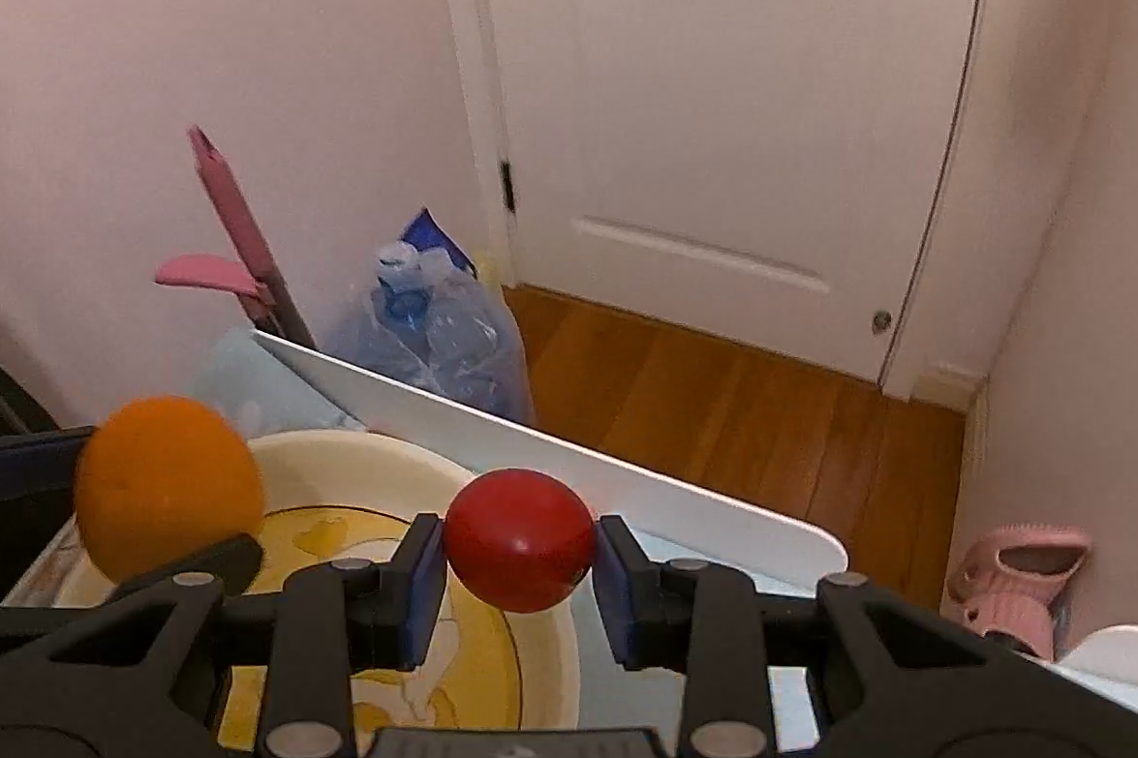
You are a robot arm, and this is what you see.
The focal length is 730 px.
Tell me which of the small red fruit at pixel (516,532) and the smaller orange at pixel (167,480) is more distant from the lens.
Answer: the smaller orange
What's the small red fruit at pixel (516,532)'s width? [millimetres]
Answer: approximately 28 mm
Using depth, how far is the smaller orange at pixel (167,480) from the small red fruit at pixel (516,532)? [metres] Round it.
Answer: approximately 0.10 m
